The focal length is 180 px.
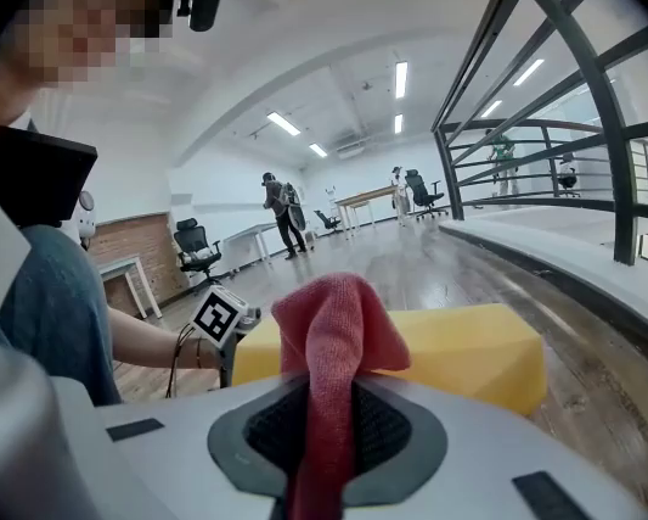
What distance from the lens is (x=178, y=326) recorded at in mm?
1112

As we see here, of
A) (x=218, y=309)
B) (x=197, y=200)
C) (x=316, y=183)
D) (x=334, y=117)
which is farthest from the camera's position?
(x=316, y=183)

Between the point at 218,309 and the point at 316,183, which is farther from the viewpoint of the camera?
the point at 316,183

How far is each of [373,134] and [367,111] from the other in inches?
37.07

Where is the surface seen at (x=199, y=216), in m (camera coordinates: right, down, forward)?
(-2.235, -0.825, 2.970)

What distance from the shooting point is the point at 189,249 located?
8.190 feet

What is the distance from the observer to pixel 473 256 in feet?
2.58

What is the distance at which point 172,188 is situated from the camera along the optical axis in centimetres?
247.6

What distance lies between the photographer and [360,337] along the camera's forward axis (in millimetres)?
89

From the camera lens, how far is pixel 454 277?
64.6 cm

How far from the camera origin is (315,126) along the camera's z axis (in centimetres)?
445.1

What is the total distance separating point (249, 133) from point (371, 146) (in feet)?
11.41

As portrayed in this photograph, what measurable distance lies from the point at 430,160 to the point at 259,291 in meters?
5.79

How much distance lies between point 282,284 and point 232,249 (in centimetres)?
268.8

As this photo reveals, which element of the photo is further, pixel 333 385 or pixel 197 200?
pixel 197 200

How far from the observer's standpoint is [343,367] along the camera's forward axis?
0.08 m

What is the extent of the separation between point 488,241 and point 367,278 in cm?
67.6

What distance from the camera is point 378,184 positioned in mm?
5117

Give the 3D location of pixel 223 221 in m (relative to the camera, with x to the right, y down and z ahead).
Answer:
(-2.018, -0.805, 3.435)

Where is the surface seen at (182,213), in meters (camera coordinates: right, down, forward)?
(-2.366, -0.818, 2.662)

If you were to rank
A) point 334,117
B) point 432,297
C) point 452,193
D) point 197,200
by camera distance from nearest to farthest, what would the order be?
1. point 432,297
2. point 452,193
3. point 197,200
4. point 334,117

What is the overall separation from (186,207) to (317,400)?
3687 millimetres

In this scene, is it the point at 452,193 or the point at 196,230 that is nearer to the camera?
the point at 452,193
